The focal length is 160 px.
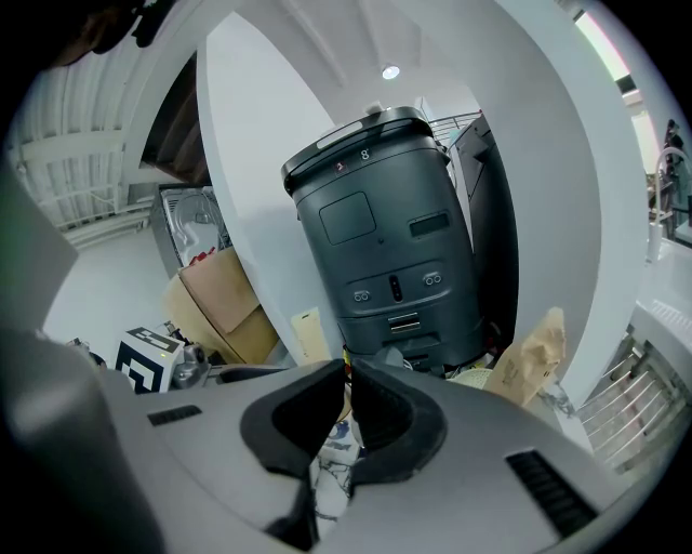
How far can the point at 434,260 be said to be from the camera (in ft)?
1.447

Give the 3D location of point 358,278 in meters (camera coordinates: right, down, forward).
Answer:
(0.034, 0.002, 0.520)

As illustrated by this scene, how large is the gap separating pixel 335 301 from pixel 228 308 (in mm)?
387

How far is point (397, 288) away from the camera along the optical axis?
495 millimetres

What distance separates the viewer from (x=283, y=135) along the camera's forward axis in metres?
0.769

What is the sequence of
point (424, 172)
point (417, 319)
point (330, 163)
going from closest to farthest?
point (424, 172) < point (330, 163) < point (417, 319)

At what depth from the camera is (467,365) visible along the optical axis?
1.734 ft

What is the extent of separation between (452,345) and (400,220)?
0.479 meters

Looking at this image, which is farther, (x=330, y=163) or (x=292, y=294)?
(x=292, y=294)

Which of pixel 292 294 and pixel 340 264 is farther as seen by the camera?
pixel 292 294

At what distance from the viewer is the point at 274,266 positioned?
0.592m

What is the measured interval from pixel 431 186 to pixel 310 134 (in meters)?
1.327

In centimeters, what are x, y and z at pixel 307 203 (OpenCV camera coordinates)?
(-13.0, -23.9, 49.1)

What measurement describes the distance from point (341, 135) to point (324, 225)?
25.6 cm

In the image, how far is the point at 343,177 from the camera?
42.5 cm

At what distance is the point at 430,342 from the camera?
0.538m

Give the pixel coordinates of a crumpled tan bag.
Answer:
(535, 363)

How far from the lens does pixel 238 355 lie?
511mm
